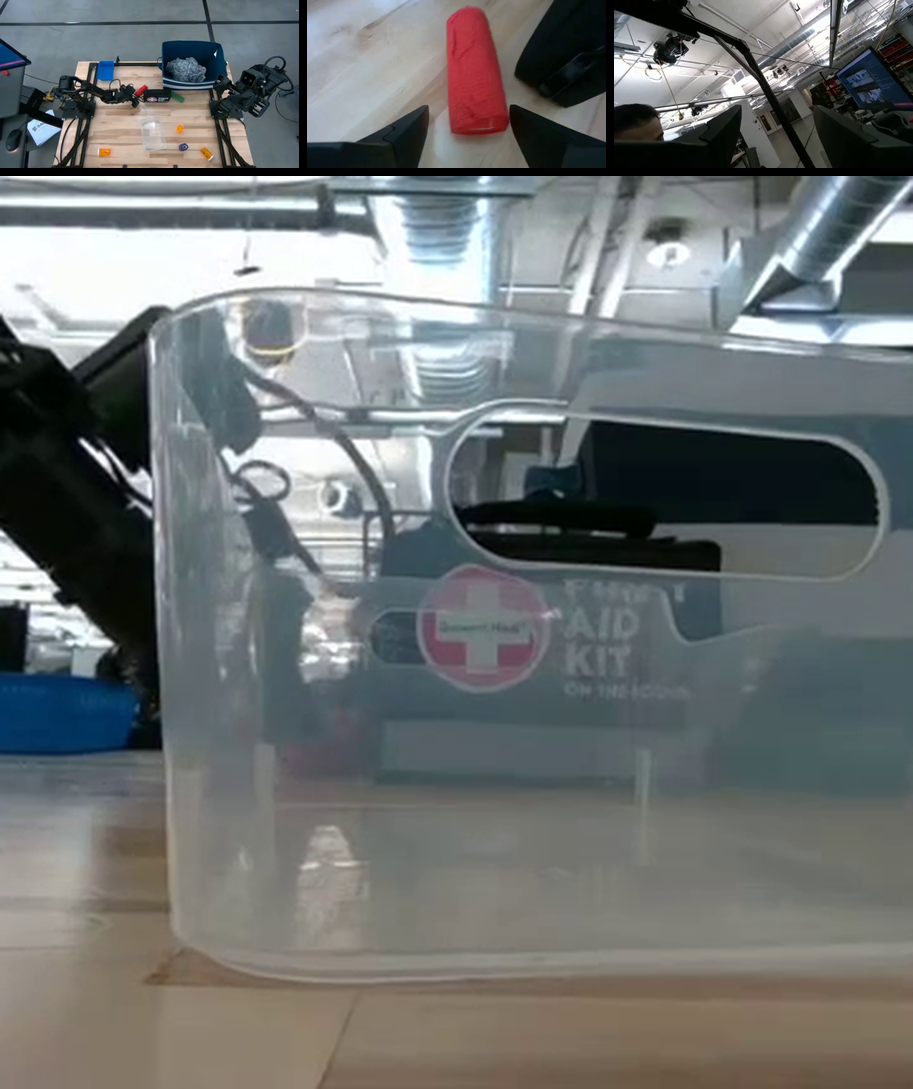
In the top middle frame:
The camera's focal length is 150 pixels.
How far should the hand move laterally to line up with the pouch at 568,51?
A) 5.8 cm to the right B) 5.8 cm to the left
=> A)
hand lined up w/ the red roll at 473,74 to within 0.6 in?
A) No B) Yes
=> A)
